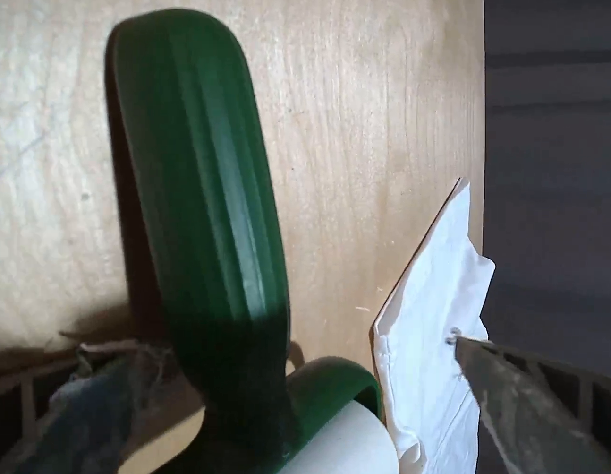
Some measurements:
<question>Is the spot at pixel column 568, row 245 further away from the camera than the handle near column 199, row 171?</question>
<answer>Yes.</answer>
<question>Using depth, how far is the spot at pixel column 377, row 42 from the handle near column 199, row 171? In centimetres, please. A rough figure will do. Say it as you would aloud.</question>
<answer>Fifteen centimetres.</answer>
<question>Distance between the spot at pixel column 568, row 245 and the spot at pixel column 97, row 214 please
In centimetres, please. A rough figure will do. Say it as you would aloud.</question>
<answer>Ninety-six centimetres.</answer>
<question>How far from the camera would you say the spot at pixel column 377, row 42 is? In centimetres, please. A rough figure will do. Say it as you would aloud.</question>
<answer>Twenty-one centimetres.</answer>
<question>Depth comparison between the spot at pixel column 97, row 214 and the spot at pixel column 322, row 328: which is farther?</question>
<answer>The spot at pixel column 322, row 328.</answer>
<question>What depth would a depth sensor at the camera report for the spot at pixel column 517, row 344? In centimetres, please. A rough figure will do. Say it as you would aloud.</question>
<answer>Ninety-nine centimetres.</answer>
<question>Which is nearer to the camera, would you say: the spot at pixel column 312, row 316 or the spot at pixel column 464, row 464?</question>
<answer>The spot at pixel column 312, row 316.</answer>
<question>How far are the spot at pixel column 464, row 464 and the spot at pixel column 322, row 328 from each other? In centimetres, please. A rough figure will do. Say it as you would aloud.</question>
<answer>Thirty-five centimetres.</answer>
